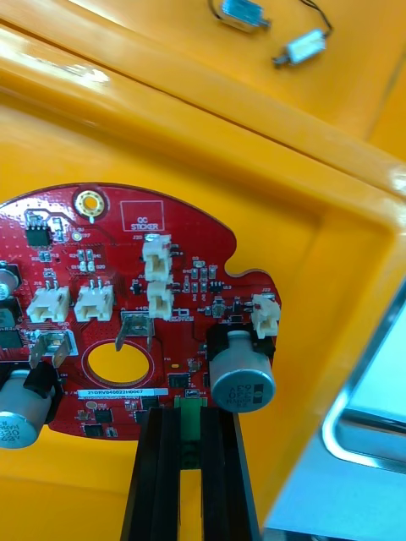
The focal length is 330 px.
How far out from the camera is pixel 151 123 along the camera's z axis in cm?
13.4

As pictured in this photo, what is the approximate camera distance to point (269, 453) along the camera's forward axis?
205mm

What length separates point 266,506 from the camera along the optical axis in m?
0.212

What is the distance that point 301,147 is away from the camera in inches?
5.68

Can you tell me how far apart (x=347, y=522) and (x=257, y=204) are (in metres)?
0.333

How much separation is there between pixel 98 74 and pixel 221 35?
9.6cm

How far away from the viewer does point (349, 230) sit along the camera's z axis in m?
0.189

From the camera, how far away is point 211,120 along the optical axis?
0.448 feet

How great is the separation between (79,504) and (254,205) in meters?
0.268

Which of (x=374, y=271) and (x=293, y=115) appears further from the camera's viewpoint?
(x=374, y=271)

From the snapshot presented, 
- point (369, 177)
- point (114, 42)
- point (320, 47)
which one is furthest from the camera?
point (320, 47)

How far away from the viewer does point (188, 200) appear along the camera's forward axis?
21.1 centimetres

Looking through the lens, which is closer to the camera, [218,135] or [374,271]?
[218,135]

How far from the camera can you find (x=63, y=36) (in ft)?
0.398

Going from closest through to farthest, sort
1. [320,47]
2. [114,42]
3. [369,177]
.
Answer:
[114,42] < [369,177] < [320,47]

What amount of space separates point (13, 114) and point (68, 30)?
0.083 metres

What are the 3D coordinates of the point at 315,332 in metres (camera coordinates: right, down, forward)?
(0.071, 0.042, 0.196)

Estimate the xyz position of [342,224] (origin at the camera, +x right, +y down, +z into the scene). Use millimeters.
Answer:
(87, -22, 195)

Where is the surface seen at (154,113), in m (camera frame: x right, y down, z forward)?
(-0.016, -0.060, 0.133)

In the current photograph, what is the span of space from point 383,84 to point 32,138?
0.214 meters

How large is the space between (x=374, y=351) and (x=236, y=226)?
0.468ft

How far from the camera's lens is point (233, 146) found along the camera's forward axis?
14.1 centimetres

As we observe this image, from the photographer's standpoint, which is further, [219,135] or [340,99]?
[340,99]
